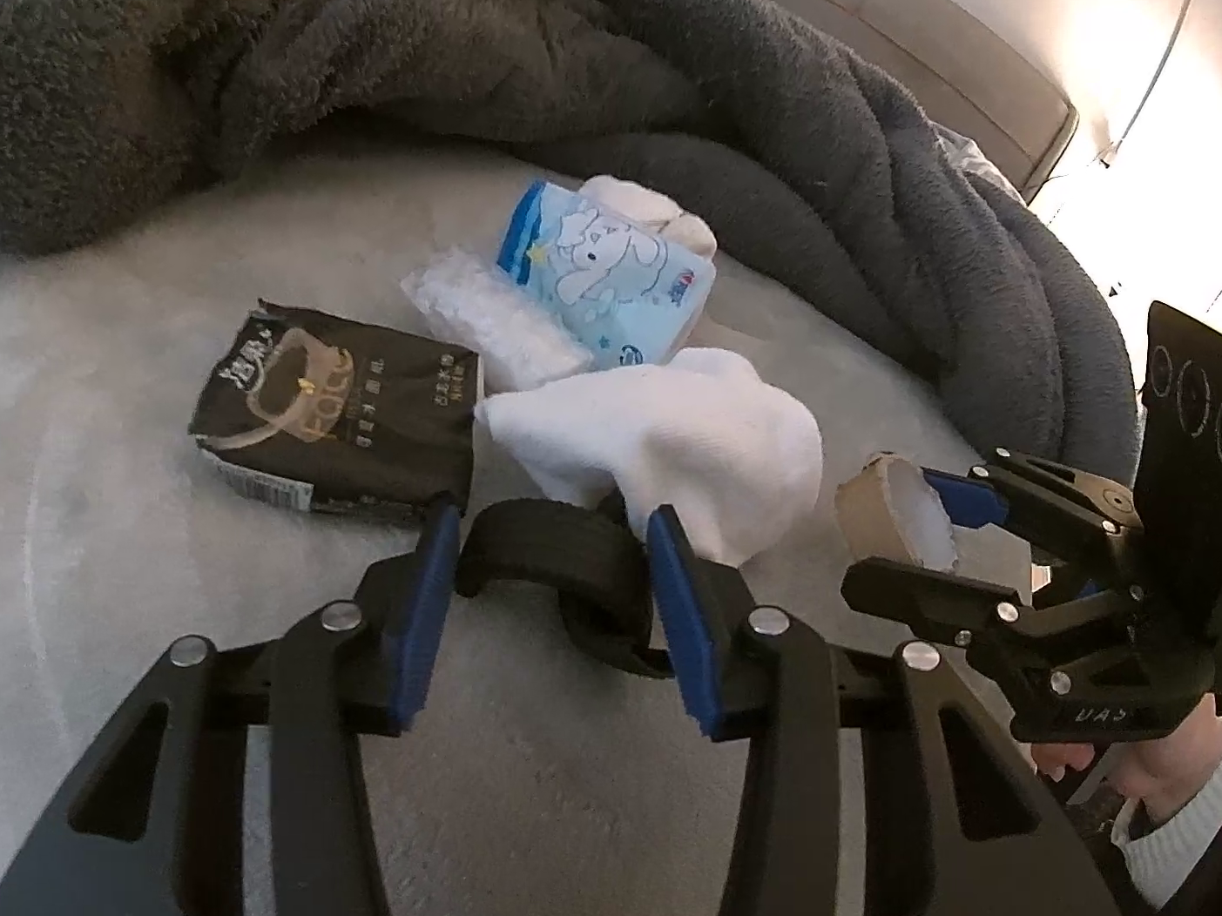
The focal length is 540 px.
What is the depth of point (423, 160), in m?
0.267
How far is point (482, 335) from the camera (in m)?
0.159
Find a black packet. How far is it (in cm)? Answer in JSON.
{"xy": [321, 411], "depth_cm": 12.3}
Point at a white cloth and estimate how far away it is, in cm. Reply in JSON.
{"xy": [694, 434], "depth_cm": 12.3}
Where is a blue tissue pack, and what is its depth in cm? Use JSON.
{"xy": [626, 289], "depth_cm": 18.1}
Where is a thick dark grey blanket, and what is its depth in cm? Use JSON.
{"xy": [196, 14], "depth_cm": 11.3}
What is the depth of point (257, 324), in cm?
12.8
